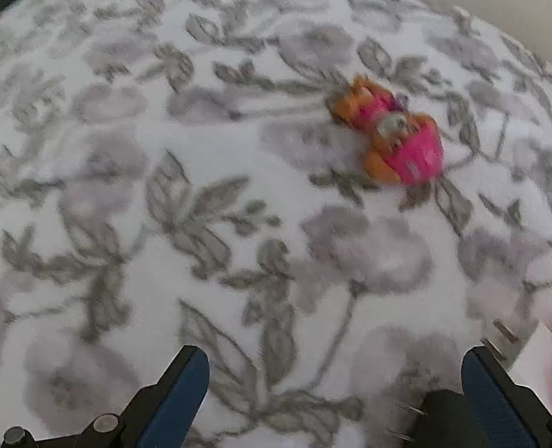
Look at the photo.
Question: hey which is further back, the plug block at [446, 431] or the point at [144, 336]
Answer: The point at [144, 336].

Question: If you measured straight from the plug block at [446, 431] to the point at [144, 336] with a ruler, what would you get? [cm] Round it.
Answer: 14 cm.

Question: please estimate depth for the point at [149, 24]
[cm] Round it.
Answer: 28 cm.

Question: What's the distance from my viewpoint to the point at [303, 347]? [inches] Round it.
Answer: 6 in.

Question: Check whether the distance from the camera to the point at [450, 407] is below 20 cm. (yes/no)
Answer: Yes.

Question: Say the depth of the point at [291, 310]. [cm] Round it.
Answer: 16 cm.

